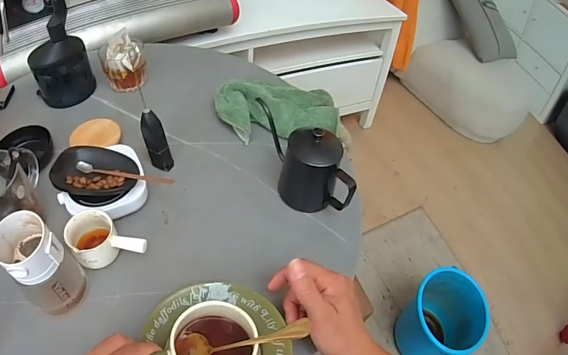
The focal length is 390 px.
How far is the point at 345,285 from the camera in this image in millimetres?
390

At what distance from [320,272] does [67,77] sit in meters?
0.56

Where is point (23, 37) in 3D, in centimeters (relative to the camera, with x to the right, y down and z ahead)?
(-56.3, -35.8, 72.0)

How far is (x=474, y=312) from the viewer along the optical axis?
0.93m

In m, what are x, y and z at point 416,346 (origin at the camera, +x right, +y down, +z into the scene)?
(0.432, 0.469, 1.056)

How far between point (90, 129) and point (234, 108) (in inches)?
9.08

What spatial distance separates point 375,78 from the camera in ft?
4.77

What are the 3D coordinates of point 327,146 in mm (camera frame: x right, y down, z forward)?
(58, -41, 513)

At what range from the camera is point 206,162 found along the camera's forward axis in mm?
572

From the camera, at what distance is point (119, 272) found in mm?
433

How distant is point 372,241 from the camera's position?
131.7cm

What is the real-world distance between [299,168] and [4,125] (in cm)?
56.1

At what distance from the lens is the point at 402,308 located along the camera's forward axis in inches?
45.53

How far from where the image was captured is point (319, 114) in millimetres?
642

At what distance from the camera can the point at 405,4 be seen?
1.60 meters
